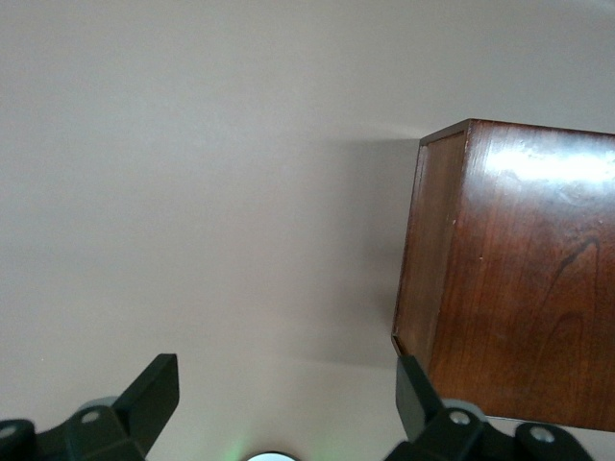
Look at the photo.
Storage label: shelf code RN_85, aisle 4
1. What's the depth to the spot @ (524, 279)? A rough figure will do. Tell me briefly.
Its depth is about 0.42m.
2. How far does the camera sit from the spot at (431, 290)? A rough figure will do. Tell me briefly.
Maybe 0.47m.
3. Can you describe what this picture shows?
A glossy reddish-brown wooden box-like object stands out against a plain pale surface, with two black gripper fingers reaching in from the bottom.
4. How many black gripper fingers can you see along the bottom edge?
There are two black gripper fingers.
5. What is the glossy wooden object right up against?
A pale, plain wall
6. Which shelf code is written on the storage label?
The shelf code is RN_85.
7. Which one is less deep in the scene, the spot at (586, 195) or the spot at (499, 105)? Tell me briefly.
The spot at (586, 195) is closer to the camera.
